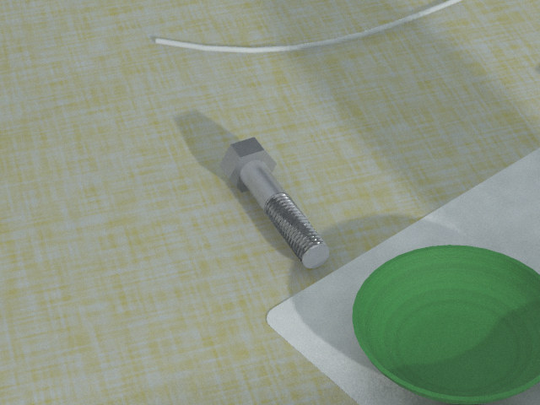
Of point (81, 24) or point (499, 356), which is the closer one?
point (499, 356)

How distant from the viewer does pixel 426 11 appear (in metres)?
1.099

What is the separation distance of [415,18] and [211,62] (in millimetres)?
170

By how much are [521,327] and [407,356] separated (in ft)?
0.240

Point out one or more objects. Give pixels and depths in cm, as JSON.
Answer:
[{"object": "bowl", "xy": [452, 323], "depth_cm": 83.9}]

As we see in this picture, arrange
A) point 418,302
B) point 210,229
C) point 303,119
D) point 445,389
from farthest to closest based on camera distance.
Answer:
point 303,119 > point 210,229 > point 418,302 > point 445,389

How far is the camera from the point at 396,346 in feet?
2.706

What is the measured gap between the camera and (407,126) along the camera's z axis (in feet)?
3.259

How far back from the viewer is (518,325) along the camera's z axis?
83.3 cm

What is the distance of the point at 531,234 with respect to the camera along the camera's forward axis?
90.3cm

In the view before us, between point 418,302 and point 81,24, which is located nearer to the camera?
point 418,302

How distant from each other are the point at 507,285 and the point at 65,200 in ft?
1.001

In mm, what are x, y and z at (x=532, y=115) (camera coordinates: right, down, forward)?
(191, -64, 1001)

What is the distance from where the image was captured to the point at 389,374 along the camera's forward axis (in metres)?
0.778

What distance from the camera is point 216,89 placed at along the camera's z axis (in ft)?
3.387

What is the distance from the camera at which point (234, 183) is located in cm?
93.4

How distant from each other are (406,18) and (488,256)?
0.300 m

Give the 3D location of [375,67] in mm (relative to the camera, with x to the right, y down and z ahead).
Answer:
(80, -103, 1049)
